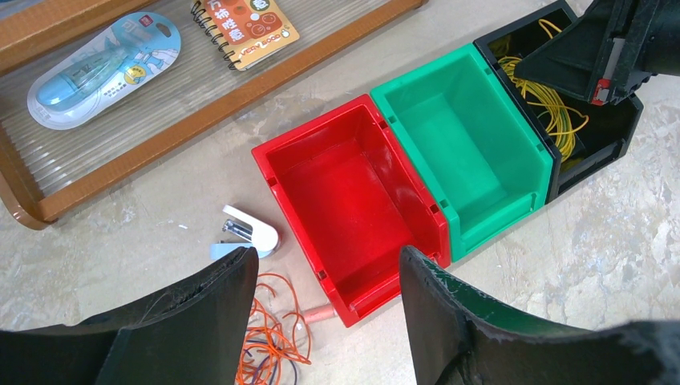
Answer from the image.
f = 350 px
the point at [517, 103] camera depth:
330 mm.
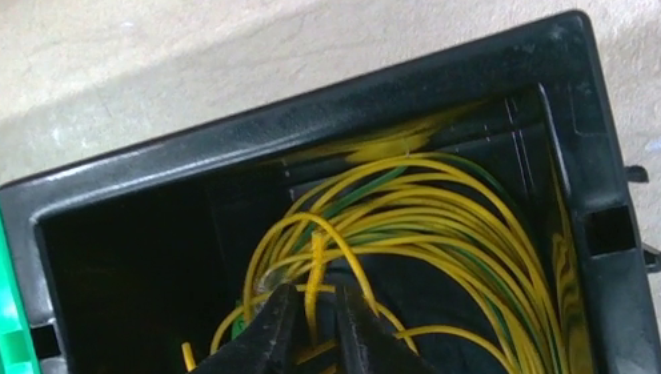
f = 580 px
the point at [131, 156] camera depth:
115 mm.
